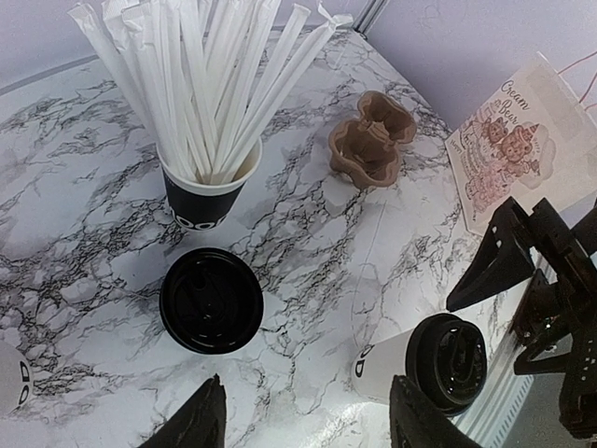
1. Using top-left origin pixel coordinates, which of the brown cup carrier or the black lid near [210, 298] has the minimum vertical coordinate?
the brown cup carrier
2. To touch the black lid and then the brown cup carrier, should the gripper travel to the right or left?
right
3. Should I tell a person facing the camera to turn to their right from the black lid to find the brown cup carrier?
no
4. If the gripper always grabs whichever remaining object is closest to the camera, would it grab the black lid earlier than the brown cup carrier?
yes
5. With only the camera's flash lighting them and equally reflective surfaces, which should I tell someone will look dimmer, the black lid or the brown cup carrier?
the brown cup carrier
